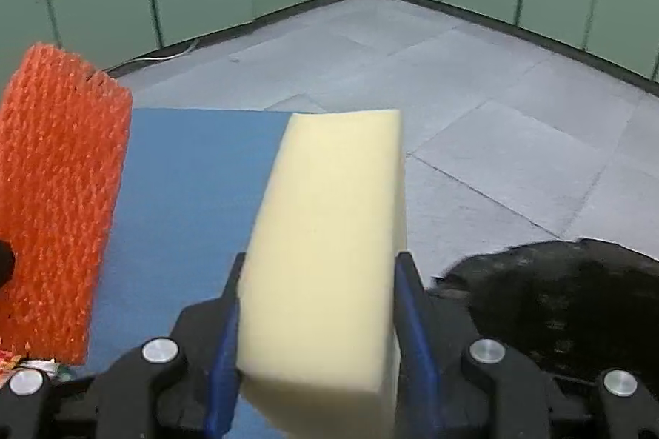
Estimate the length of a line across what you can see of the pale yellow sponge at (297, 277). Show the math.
True span ≈ 3.5 cm
Edge pixels: (241, 275), (392, 283)
Span in pixels = √((392 − 241)² + (283 − 275)²) = 151 px
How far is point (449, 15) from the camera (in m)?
2.279
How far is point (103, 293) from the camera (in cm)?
31.5
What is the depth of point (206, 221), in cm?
37.7
